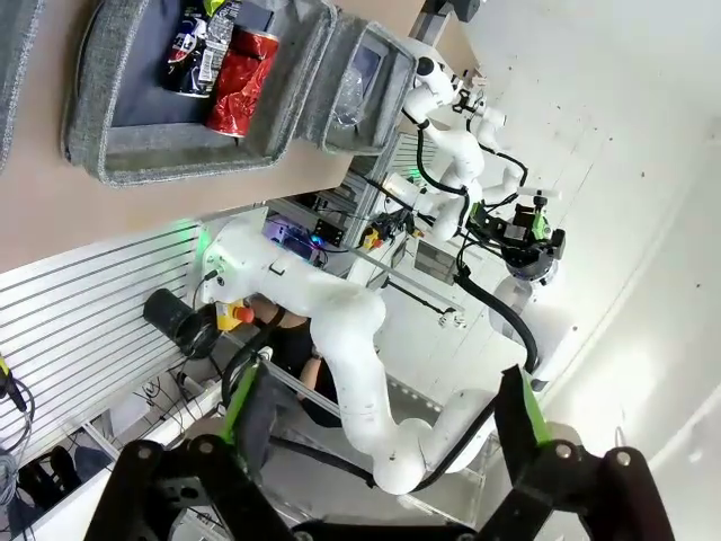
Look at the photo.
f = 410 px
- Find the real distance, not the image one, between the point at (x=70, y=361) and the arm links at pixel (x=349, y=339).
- Somewhere around 53.2 cm.
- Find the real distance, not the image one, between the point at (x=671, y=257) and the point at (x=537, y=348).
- Somewhere around 291.3 cm.
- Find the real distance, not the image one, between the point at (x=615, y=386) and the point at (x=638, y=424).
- Somewhere around 57.3 cm.
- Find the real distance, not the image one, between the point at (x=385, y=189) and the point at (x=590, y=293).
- Somewhere around 249.1 cm.
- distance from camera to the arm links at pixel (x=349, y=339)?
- It's 76.1 cm away.
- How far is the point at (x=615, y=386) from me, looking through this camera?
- 263.4 cm or so.
